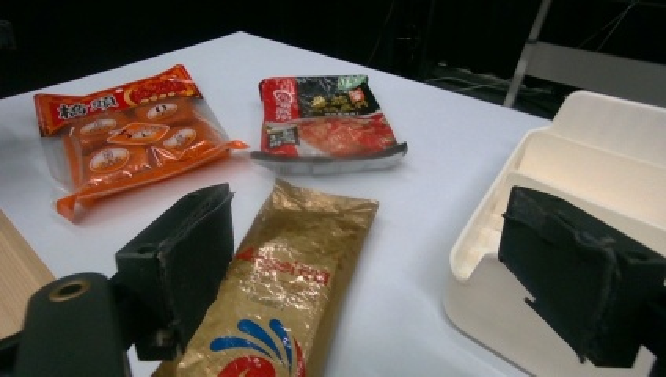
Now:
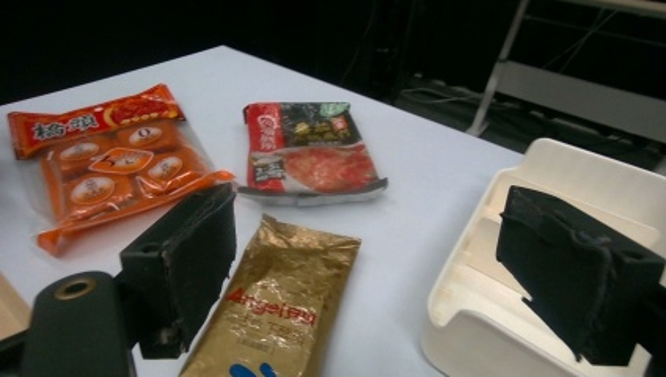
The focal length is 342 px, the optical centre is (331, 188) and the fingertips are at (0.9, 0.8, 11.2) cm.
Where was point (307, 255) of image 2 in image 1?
[321, 217]
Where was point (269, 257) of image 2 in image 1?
[282, 219]
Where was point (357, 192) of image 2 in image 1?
[375, 157]
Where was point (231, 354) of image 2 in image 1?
[240, 309]
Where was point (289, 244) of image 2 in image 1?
[303, 208]
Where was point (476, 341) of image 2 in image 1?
[503, 290]
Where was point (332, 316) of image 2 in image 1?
[347, 276]
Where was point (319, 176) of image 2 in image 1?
[335, 141]
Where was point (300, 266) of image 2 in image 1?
[314, 227]
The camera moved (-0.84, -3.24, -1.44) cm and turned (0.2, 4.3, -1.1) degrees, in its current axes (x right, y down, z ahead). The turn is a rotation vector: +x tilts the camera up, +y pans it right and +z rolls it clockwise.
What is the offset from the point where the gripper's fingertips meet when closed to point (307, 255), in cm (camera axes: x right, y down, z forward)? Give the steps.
Match in image 1: (321, 217)
Lens distortion: small
With the camera's turn undone = (321, 217) rotated by (-0.2, -4.3, 1.1) degrees = (295, 218)
Shift in y = 218 − 255 = -37 px
Pixels from centre = 218 − 188 = 30 px
Depth = (focal length × move down − pixels from centre × move ahead) / shift = (342 × (-3.24) − 30 × (-1.44)) / (-37) = (-1108.08 − (-43.2)) / (-37) = -1064.88 / (-37) = 28.8 cm
Right of the camera = (x − centre x) × depth / focal length = (307 − 331) × 28.8 / 342 = -2.0 cm
Down from the camera = (y − centre y) × depth / focal length = (255 − 188) × 28.8 / 342 = 5.6 cm
From the fingertips = (right, down, depth) − fingertips = (-2.0, 5.6, 28.8) − (0.9, 0.8, 11.2) = (-2.9, 4.8, 17.6) cm
Is that point where the fingertips would close? no
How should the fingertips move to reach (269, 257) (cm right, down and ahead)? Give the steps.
Match in image 1: (282, 219)
Lens distortion: small
With the camera's turn undone = (282, 219) rotated by (-0.2, -4.3, 1.1) degrees = (255, 219)
Shift in y = 219 − 257 = -38 px
Pixels from centre = 219 − 188 = 31 px
Depth = (focal length × move down − pixels from centre × move ahead) / shift = (342 × (-3.24) − 31 × (-1.44)) / (-38) = (-1108.08 − (-44.64)) / (-38) = -1063.44 / (-38) = 28.0 cm
Right of the camera = (x − centre x) × depth / focal length = (269 − 331) × 28.0 / 342 = -5.1 cm
Down from the camera = (y − centre y) × depth / focal length = (257 − 188) × 28.0 / 342 = 5.6 cm
From the fingertips = (right, down, depth) − fingertips = (-5.1, 5.6, 28.0) − (0.9, 0.8, 11.2) = (-6.0, 4.8, 16.8) cm
Is that point where the fingertips would close? no
